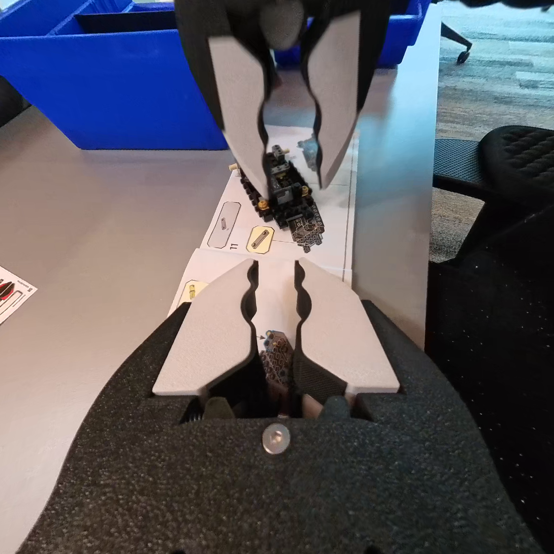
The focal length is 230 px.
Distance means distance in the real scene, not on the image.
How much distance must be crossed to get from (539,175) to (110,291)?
44.2cm

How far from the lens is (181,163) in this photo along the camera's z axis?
26.0 centimetres

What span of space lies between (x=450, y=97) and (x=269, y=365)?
216.4 centimetres

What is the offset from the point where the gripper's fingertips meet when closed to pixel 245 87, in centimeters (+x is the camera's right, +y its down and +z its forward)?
(-1.7, -9.5, -1.8)

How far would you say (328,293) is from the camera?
9.8cm

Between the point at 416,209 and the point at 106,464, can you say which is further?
the point at 416,209

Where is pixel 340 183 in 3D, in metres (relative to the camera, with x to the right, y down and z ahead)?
(0.062, -0.092, 0.229)

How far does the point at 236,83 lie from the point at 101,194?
201mm

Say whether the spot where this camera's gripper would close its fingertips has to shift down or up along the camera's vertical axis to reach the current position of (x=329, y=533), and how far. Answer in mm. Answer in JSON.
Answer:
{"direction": "down", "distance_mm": 50}

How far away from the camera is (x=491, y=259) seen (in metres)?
0.205

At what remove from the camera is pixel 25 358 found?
0.164m

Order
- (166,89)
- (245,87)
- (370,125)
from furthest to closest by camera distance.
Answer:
(370,125) > (166,89) > (245,87)

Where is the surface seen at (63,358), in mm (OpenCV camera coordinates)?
(-150, 57, 163)

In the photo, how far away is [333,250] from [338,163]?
64 mm

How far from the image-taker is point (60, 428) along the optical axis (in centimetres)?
14.3

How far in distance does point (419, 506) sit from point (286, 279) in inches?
5.75

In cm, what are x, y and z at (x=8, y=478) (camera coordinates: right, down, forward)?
(-15.2, 11.4, 13.2)

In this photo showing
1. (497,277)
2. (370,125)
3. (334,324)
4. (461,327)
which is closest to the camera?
(334,324)

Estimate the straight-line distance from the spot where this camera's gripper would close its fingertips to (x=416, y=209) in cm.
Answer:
15.2

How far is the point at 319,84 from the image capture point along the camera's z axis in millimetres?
127

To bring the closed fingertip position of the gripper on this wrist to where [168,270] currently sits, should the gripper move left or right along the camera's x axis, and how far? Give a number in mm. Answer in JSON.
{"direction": "left", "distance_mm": 91}

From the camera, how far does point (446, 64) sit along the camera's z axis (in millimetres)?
1712

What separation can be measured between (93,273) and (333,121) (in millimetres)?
218

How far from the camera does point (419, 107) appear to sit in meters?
0.287

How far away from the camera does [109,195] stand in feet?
0.793

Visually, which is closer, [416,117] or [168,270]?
[168,270]

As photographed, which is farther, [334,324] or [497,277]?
[497,277]
